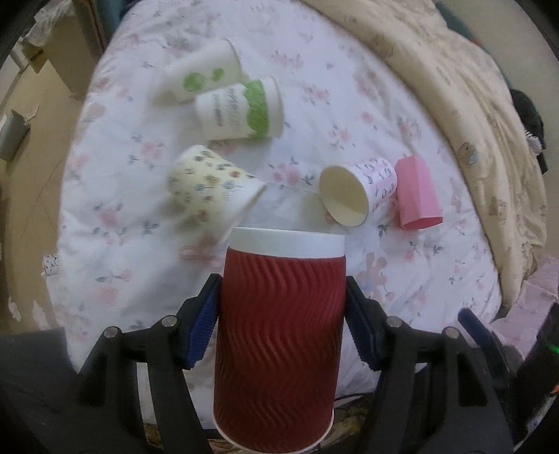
From the camera, which is not to the right of the other, the yellow cartoon cup seen at (213, 187) or the pink faceted cup seen at (418, 192)?
Answer: the yellow cartoon cup
For someone opposite the camera, to bring the yellow cartoon cup seen at (213, 187) closer to the purple-print cup seen at (360, 190), should I say move it to your right or left?
Answer: left
Which direction would be a mistaken instruction for sliding from the ribbed red paper cup seen at (280, 335) over to the pink faceted cup seen at (418, 192) in this image, left or right?
Answer: left
